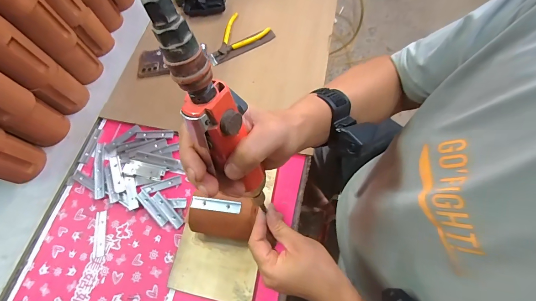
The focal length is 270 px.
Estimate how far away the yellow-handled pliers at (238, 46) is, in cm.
66.8
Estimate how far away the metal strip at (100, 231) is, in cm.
50.4
